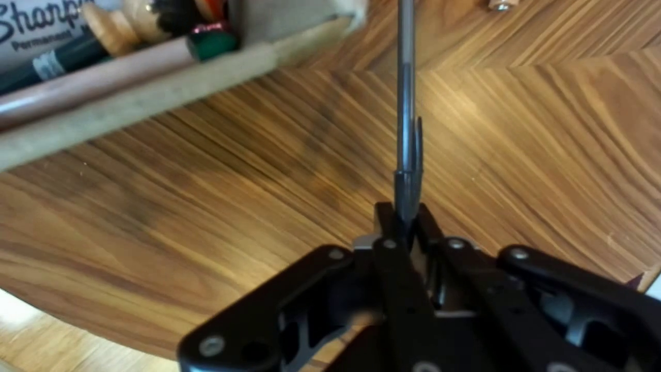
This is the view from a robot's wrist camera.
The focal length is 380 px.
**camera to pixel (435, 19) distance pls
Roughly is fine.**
19 centimeters.

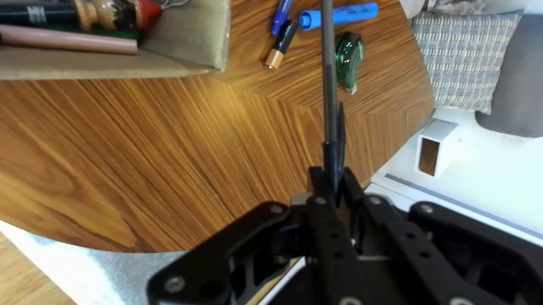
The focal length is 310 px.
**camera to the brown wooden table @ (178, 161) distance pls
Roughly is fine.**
28 centimeters.

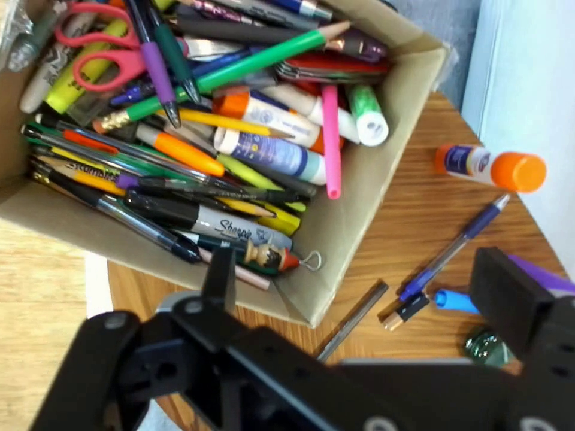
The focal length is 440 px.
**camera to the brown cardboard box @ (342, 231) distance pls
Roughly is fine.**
31 centimeters.

